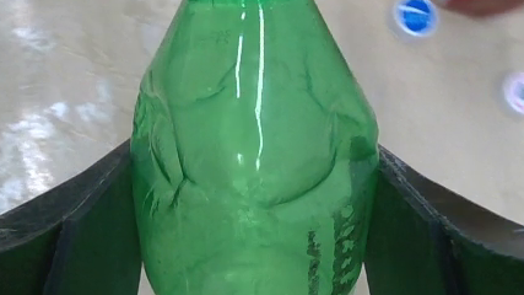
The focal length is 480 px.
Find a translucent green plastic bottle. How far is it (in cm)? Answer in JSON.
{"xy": [247, 95], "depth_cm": 9.4}
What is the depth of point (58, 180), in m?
0.283
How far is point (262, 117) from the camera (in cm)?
9.4
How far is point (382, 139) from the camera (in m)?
0.324
